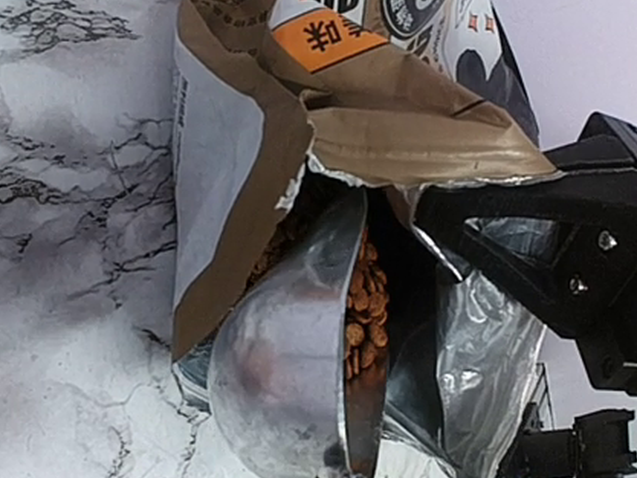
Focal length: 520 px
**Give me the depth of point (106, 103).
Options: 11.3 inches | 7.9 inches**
7.9 inches

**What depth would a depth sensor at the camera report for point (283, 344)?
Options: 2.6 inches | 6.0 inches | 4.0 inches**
4.0 inches

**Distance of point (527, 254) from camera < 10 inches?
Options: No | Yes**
Yes

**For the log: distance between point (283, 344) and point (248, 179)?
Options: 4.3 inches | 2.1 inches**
2.1 inches

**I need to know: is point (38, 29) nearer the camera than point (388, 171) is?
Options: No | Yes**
No

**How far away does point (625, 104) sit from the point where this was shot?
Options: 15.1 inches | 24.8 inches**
24.8 inches

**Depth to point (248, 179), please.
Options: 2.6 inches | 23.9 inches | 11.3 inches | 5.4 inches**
5.4 inches

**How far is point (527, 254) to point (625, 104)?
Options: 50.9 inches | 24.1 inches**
24.1 inches

